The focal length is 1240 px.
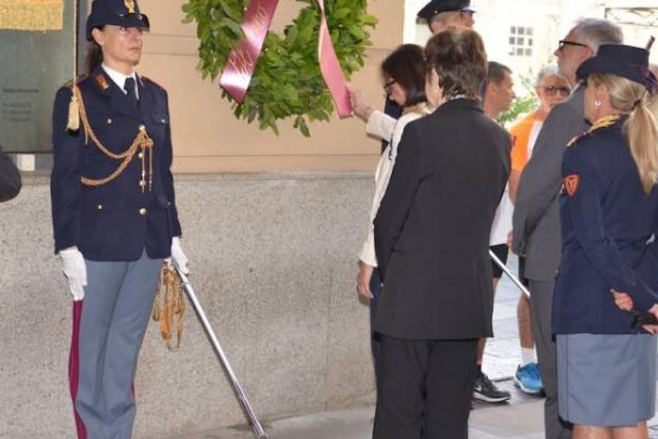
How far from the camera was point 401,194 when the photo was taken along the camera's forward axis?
4520 millimetres

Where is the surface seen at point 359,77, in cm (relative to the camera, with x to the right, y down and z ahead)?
(18, -83, 720)

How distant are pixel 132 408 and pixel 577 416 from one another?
2.16 metres

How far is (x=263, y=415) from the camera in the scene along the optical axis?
675 cm

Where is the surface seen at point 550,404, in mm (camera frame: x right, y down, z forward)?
(1031, 864, 5808)

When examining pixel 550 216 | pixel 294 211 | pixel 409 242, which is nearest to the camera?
pixel 409 242

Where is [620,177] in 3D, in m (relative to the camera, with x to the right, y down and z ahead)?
(1.08, -0.16, 4.60)

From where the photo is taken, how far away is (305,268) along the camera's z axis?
22.5 feet

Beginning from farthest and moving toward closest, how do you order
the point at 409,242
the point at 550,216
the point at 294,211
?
the point at 294,211 > the point at 550,216 > the point at 409,242

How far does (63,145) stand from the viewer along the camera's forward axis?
17.8ft

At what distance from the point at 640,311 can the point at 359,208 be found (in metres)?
2.70

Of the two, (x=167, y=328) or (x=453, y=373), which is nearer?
(x=453, y=373)

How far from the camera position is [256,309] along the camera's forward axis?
6.66m

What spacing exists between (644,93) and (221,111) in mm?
2567

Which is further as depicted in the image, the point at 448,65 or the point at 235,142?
the point at 235,142

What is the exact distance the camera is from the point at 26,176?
19.0ft

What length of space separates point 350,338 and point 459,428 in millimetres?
2444

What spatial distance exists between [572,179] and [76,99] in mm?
2201

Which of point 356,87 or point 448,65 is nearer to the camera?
point 448,65

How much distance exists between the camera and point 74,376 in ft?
18.8

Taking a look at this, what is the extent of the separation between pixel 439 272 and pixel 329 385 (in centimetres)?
263

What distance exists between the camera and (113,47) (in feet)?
18.1

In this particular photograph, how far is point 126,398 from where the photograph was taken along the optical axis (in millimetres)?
5767
